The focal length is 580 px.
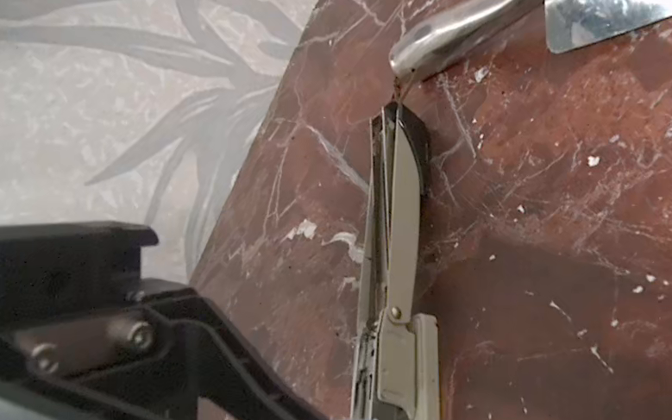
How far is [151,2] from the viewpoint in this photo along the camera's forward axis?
70.0cm

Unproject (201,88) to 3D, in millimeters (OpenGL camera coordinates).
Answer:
(-137, 125, -722)

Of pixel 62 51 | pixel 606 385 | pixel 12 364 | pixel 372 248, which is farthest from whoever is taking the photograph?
pixel 62 51

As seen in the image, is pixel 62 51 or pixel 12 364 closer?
pixel 12 364

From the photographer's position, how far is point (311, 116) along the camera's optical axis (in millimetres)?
558

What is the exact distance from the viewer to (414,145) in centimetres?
35.2

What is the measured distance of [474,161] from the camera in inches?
12.43

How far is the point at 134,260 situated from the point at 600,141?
0.183 m

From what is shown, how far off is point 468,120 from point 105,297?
0.735ft

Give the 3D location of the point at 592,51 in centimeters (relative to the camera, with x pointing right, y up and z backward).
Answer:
(12.6, 7.4, -26.9)

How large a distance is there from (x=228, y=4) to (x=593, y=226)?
1.948ft

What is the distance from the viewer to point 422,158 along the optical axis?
0.351 m

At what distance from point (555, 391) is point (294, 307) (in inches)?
9.66

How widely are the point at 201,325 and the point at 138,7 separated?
0.603 metres

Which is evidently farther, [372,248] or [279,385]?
[372,248]

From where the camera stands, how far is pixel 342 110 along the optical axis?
0.505m

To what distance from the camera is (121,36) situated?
69.1cm

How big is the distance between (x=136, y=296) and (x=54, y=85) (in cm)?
56.2

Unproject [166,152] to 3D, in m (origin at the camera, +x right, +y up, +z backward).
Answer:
(-0.170, 0.057, -0.711)

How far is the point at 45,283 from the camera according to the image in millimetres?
161

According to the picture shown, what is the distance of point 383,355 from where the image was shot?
26.5 cm

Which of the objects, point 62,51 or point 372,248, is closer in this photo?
point 372,248

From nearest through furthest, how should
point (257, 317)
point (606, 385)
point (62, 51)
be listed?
1. point (606, 385)
2. point (257, 317)
3. point (62, 51)
